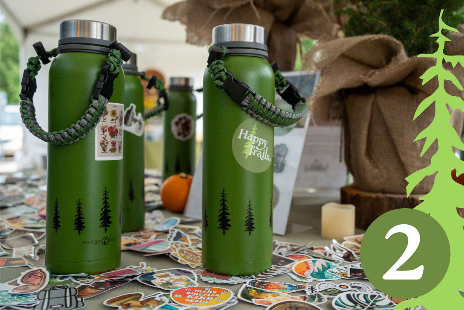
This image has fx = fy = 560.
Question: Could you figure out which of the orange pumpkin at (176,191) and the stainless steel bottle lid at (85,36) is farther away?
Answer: orange pumpkin

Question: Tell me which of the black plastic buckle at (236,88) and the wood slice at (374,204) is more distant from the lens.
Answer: wood slice

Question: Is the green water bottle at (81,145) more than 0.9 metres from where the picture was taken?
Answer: No.

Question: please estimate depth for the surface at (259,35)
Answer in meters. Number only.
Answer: 0.630

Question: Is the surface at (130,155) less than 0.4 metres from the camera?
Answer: No.

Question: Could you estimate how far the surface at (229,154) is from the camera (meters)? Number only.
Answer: 0.619

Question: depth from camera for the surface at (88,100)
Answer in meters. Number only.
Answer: 0.615

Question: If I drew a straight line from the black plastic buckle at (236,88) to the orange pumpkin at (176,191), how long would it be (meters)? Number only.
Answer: 0.369

